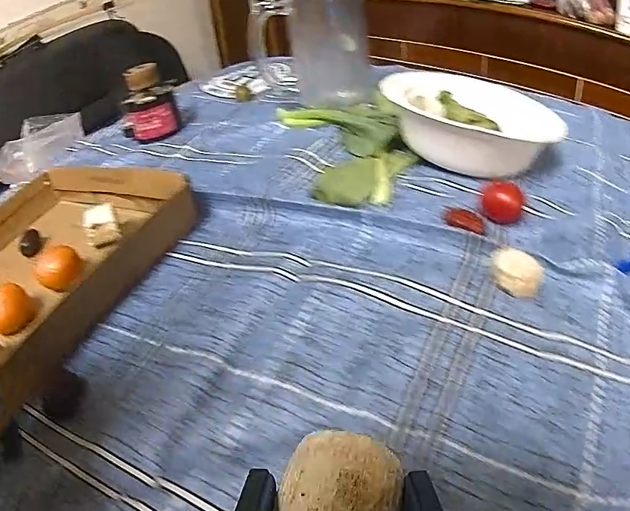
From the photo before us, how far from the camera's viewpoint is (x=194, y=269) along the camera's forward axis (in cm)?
29.4

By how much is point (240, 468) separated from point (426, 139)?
0.27 metres

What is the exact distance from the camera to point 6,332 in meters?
0.26

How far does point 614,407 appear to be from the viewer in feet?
0.59

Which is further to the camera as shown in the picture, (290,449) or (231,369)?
(231,369)

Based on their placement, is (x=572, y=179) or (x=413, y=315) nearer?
(x=413, y=315)

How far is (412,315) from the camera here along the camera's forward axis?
0.786 ft

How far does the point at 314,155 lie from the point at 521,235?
189 mm

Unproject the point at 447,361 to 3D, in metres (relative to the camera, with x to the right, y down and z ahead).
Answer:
(0.065, 0.050, 0.213)

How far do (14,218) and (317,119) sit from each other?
0.31 m

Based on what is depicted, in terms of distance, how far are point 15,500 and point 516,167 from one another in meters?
0.39

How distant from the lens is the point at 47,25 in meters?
1.17

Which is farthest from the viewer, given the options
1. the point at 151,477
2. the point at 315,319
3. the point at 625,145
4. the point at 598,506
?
the point at 625,145

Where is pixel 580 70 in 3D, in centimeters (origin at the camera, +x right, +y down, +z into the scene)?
(48.8, -38.4, 72.9)

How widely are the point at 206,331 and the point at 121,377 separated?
5.4 centimetres

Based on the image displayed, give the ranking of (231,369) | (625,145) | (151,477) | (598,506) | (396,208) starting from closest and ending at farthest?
(598,506)
(151,477)
(231,369)
(396,208)
(625,145)

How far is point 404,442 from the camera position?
0.594 ft

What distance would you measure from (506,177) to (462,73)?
0.66 metres

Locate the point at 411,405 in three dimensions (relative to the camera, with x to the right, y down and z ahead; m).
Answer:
(0.043, 0.066, 0.195)

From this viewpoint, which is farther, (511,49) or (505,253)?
(511,49)

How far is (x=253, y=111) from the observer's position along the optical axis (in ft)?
1.71

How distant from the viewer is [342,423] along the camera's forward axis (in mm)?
192

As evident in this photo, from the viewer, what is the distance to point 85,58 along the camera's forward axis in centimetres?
114.7
